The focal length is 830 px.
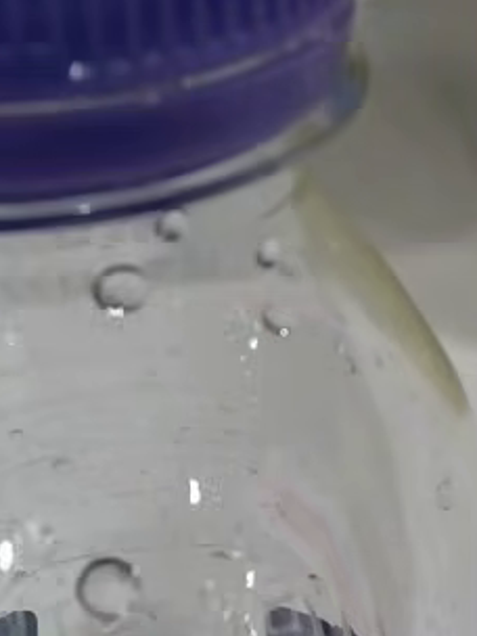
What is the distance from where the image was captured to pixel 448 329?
300mm

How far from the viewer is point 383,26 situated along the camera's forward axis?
0.393 meters

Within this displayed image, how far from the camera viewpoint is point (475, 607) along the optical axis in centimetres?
22.1

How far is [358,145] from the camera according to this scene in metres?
0.358

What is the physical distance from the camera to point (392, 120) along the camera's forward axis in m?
0.361

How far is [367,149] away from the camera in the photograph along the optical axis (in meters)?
0.355

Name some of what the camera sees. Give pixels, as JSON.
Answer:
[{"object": "clear bottle", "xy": [118, 586]}]
